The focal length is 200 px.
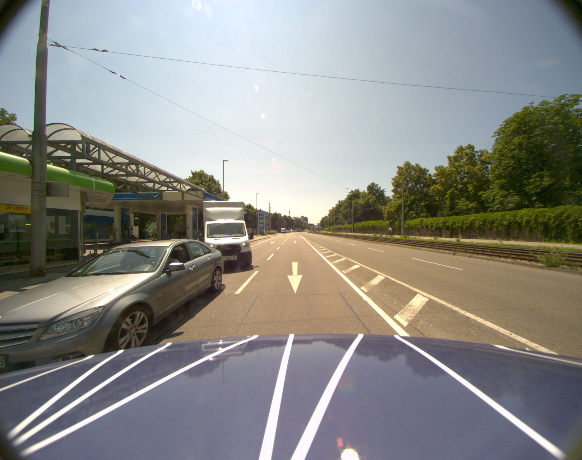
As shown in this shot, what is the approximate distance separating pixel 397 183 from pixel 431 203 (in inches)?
335

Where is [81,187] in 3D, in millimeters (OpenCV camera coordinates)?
(-8574, -1819, 8332)

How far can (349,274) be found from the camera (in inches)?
294

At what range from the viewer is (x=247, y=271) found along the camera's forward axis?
862 centimetres

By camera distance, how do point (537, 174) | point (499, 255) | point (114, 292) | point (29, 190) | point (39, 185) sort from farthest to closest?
1. point (537, 174)
2. point (499, 255)
3. point (29, 190)
4. point (39, 185)
5. point (114, 292)

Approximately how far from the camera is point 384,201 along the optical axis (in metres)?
71.2

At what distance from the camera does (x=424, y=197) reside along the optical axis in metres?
38.5

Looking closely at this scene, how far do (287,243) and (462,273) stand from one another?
19302 mm

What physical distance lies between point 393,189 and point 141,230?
55145 mm

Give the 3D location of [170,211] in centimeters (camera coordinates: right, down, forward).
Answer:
(-1892, -330, 3194)

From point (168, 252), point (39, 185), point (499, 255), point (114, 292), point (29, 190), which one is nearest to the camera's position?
point (114, 292)

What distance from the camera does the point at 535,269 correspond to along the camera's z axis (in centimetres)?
766

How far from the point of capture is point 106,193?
941cm

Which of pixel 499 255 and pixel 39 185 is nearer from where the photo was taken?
pixel 39 185

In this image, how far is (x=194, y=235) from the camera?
25572 mm

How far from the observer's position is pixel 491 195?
23.3 m

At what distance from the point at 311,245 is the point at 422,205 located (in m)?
28.7

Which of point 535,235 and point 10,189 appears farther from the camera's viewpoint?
point 535,235

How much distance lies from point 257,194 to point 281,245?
93.5 ft

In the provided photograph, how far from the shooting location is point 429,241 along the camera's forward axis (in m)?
23.7

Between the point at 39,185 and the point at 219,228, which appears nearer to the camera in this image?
the point at 39,185

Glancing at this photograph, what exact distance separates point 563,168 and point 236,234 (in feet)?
99.3

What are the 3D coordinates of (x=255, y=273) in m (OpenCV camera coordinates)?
(-1.46, 1.64, 8.13)
